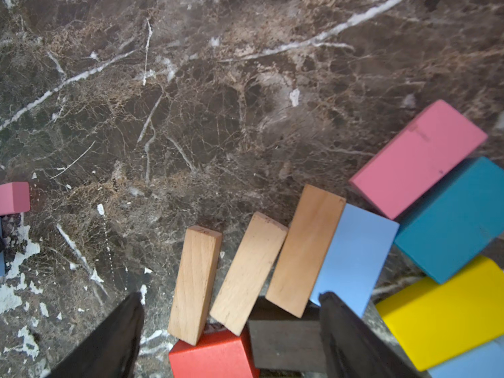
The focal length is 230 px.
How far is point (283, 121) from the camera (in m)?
0.160
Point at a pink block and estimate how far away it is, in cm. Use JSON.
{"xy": [441, 137], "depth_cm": 12.2}
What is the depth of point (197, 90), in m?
0.181
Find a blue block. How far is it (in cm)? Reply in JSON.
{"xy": [365, 233], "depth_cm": 13.3}
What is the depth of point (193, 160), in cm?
18.1
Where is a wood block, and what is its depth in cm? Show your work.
Location: (320, 206)
Edge pixels: (282, 308), (326, 191)
Apparent span = sqrt((326 - 282)^2 + (308 - 191)^2) = 125 px
Real span ≈ 7.4 cm
Distance = focal length * real span / apparent span = 230 * 7.4 / 125 = 13.6 cm
